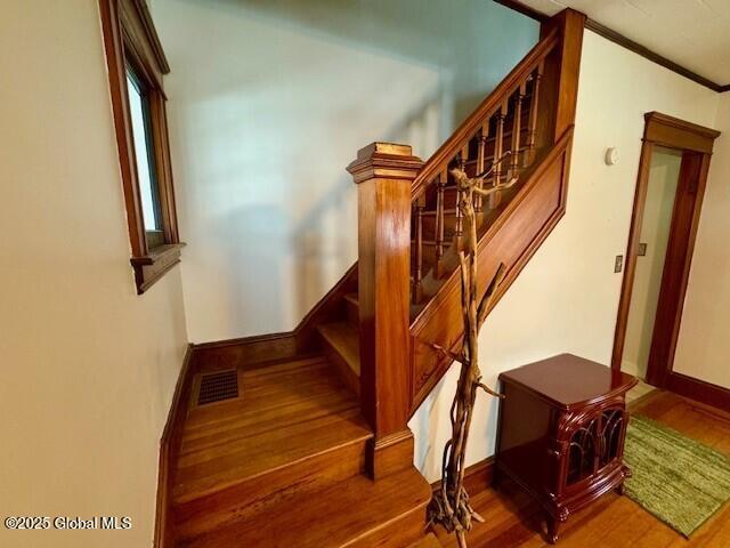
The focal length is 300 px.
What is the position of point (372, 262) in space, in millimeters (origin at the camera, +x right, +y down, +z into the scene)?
(28, -45, 1148)

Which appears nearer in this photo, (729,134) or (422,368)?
(422,368)

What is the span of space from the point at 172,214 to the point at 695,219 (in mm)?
3665

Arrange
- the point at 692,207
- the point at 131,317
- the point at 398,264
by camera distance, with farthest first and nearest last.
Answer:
1. the point at 692,207
2. the point at 398,264
3. the point at 131,317

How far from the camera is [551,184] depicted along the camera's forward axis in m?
1.57

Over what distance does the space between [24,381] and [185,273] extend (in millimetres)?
1542

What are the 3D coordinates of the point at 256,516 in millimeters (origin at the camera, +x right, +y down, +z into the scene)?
(-403, 898, 1125)

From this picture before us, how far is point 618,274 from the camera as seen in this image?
198 cm

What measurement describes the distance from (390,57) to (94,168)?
2.08 m

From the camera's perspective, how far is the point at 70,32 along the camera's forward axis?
64 cm

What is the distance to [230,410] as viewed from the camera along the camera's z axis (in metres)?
1.48

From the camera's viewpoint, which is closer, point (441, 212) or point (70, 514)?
point (70, 514)

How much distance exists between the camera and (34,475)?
1.26ft

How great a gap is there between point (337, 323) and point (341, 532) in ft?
4.11

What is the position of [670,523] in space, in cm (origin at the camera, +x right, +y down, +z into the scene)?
(149, 122, 148)

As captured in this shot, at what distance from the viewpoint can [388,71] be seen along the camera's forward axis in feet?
6.98

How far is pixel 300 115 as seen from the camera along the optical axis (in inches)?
75.1

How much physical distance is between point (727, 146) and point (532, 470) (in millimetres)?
2770

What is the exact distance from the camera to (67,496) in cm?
45

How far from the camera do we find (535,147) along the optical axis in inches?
62.4

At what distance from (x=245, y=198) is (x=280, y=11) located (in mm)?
1108

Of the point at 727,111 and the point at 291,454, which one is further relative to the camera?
the point at 727,111

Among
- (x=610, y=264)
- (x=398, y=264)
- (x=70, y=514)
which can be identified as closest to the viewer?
(x=70, y=514)
